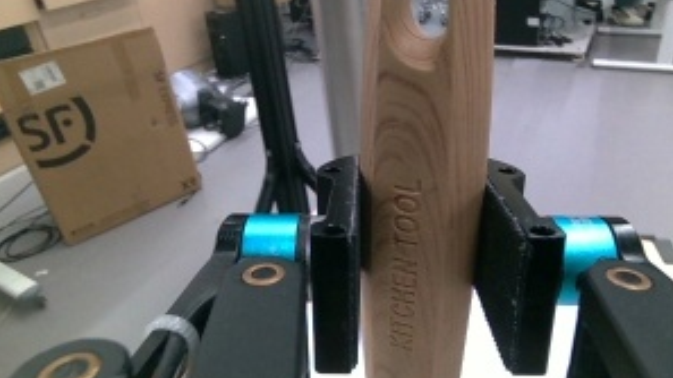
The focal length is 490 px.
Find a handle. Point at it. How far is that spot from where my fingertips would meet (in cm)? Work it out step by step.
Where the fingertips would meet: pixel (409, 206), depth ~ 11.4 cm
Handle: pixel (424, 121), depth ~ 8.6 cm
Forward = object depth - fingertip depth = 8.6 - 11.4 = -2.8 cm
Right of the fingertips ~ 0.0 cm
Down from the fingertips ~ -1.7 cm
Distance = sqrt(forward**2 + right**2 + down**2) = sqrt((-2.8)**2 + 0.0**2 + (-1.7)**2) = 3.3 cm
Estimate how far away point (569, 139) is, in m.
2.151
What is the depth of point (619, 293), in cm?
6.6
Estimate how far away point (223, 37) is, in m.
2.981
